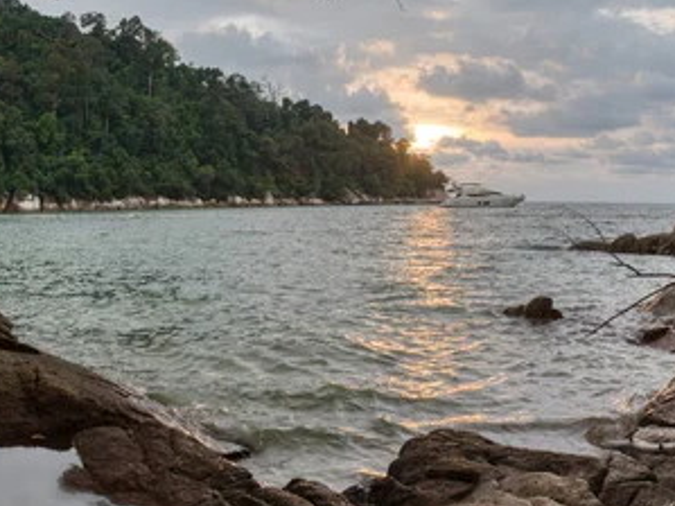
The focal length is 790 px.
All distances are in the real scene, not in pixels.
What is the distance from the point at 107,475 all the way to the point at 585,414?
5.80 m

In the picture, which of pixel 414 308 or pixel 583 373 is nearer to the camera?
pixel 583 373

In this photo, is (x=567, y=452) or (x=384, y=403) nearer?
(x=567, y=452)

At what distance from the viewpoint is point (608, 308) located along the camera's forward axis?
1947cm

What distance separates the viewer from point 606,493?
243 inches

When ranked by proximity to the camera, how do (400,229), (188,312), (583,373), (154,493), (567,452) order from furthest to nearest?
(400,229), (188,312), (583,373), (567,452), (154,493)

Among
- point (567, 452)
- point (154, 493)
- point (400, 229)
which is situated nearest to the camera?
point (154, 493)

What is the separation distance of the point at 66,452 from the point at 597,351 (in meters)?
9.63

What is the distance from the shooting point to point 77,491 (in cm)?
624

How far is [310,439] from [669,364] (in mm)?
6663

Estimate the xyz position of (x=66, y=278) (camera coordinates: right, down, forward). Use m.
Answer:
(-9.16, 0.87, 26.91)

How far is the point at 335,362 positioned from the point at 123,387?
187 inches

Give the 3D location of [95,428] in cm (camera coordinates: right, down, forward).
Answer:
(-216, 156, 714)

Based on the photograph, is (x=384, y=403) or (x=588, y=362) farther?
(x=588, y=362)

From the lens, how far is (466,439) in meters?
6.79

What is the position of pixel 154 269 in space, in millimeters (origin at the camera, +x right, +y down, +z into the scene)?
(-7093, 651, 30801)

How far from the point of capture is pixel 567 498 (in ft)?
18.5

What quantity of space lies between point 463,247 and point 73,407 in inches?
1581

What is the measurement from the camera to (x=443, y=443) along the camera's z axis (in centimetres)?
661

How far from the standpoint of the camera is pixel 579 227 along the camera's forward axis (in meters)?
73.4

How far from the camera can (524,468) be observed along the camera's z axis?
6.35 m

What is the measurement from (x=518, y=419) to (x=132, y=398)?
4.48m

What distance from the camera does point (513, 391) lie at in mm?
10858
